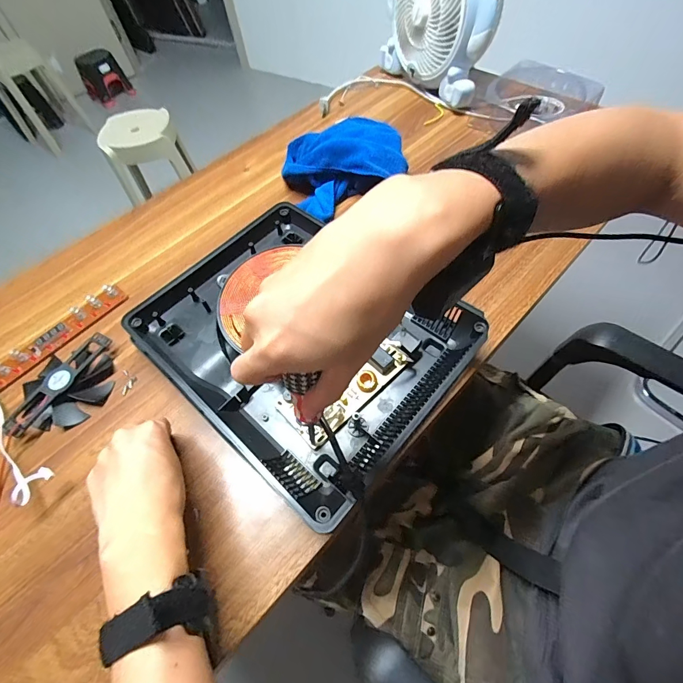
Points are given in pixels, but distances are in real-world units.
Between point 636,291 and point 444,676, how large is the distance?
120.6 cm

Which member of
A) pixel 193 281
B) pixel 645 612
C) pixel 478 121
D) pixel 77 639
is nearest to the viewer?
pixel 645 612

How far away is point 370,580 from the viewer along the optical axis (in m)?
0.45

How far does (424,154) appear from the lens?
649 mm

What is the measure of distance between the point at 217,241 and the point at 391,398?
367 millimetres

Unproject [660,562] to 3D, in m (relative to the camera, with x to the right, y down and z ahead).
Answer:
(0.253, 0.175, 0.292)

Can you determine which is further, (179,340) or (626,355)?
(626,355)

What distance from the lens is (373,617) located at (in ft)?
1.43

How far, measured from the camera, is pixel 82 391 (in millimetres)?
437

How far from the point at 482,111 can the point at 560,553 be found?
28.50 inches

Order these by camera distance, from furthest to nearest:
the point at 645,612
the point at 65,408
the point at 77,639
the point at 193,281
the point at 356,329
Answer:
the point at 193,281 > the point at 65,408 > the point at 77,639 > the point at 645,612 > the point at 356,329

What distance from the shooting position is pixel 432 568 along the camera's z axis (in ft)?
1.52

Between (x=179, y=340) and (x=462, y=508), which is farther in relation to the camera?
(x=462, y=508)

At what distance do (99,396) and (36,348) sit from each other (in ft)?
0.41

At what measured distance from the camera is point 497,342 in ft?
1.44

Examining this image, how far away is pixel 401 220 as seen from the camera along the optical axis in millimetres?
176

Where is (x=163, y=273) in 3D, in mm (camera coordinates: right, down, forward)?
(-263, -100, 545)

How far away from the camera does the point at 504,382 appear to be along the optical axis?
0.62 metres

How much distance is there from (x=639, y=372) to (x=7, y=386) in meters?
0.84

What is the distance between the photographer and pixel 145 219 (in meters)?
0.61

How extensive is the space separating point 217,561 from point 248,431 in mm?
122

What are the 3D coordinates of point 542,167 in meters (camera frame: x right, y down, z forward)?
(0.114, -0.098, 0.207)
